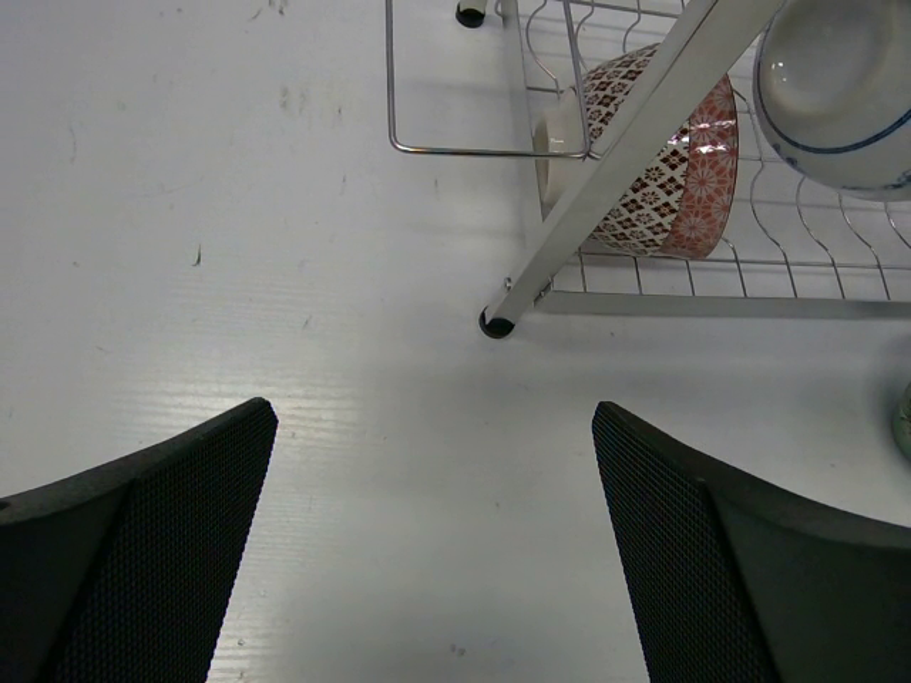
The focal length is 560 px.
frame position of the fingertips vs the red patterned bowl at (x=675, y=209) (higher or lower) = lower
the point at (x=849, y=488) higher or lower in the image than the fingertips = lower
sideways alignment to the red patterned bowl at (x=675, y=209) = 11.6 cm right
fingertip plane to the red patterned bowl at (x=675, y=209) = 15.2 cm
